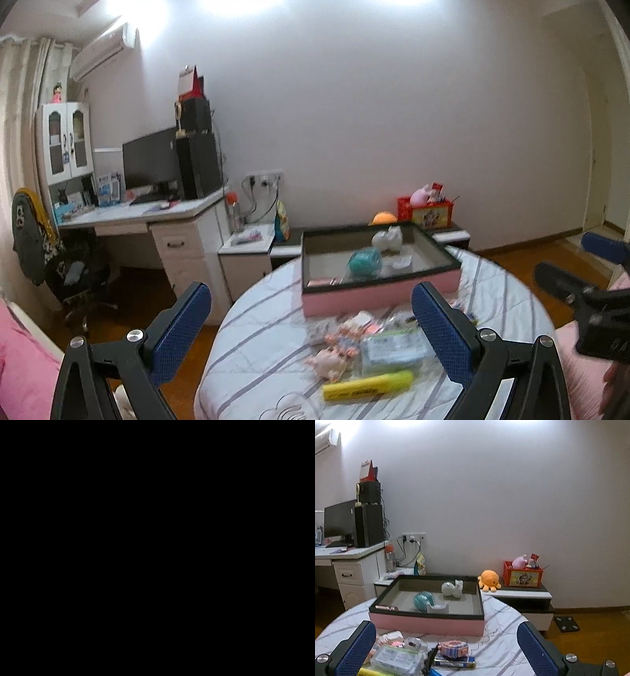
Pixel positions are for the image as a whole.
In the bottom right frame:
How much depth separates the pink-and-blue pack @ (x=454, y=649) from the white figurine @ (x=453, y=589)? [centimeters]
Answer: 25
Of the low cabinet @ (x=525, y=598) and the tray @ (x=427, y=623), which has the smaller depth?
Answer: tray
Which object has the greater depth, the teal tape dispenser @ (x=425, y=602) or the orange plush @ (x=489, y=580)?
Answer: orange plush
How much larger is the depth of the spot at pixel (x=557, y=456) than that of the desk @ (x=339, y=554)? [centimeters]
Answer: 34
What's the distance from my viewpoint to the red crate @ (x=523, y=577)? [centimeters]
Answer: 135
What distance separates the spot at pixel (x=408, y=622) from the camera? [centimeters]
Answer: 33
